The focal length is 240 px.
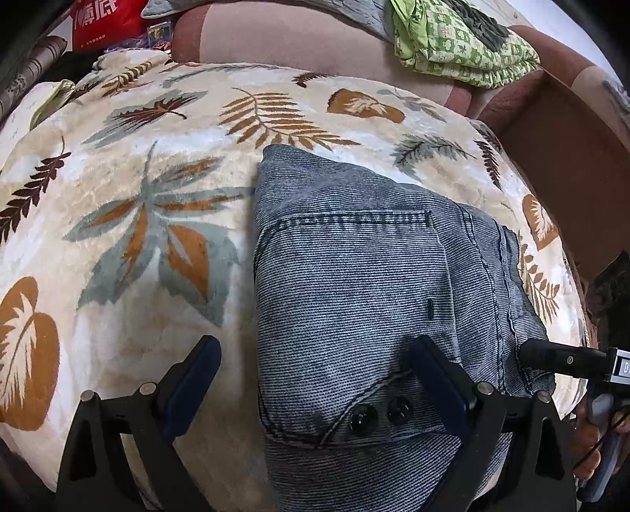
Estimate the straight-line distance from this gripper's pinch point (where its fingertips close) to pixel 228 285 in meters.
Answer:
0.056

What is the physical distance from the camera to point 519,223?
270mm

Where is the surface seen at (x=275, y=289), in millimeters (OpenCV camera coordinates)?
(-17, 8, 105)

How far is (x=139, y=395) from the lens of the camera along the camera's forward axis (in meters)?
0.060

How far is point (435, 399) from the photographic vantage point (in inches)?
3.03

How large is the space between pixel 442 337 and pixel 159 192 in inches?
8.25

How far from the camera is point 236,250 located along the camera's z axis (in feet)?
0.480

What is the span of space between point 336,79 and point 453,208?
15.73 inches

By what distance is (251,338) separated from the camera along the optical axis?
0.402ft

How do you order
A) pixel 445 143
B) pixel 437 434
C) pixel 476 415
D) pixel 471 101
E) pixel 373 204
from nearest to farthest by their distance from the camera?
pixel 476 415
pixel 437 434
pixel 373 204
pixel 445 143
pixel 471 101

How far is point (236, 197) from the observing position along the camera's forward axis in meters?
0.167

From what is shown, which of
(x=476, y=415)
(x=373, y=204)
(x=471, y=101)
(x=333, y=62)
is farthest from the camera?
(x=471, y=101)

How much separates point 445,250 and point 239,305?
12.1cm

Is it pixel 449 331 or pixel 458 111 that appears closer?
pixel 449 331

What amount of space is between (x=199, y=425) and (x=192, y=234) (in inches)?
4.53

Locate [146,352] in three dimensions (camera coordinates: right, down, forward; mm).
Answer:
(-89, 44, 101)

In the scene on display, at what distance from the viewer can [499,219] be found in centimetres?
21.4

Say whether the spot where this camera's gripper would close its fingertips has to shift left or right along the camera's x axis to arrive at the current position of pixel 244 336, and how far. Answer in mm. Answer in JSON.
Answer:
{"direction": "left", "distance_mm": 37}

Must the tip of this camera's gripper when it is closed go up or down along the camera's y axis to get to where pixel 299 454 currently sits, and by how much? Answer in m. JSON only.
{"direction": "down", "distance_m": 0.041}

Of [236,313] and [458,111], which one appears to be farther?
[458,111]

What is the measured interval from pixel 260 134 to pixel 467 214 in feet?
0.660

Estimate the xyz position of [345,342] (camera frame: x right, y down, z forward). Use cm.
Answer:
(1.3, 3.0, 9.8)

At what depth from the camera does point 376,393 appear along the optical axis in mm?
93

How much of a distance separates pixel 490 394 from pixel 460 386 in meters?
0.012

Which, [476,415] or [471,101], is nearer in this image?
[476,415]

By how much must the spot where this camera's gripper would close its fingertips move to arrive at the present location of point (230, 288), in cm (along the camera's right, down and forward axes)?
(-4.8, -2.5, 0.3)

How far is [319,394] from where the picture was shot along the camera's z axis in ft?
0.292
